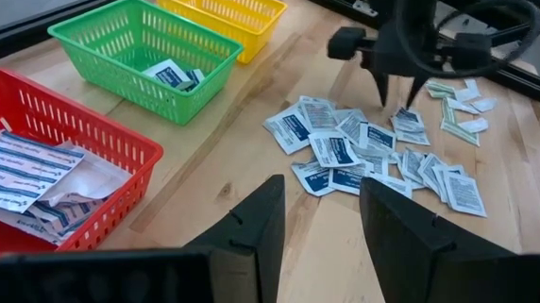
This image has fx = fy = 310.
The distance separating the red basket located at x=36, y=113 from the fingertips is 27 cm.
From the current fingertip position, the yellow basket located at x=240, y=13 is reached by moving 10 cm left, 7 cm up and 41 cm forward.
From the end effector fingertips to the striped white-and-blue packet located at x=32, y=164 it is 23 cm.
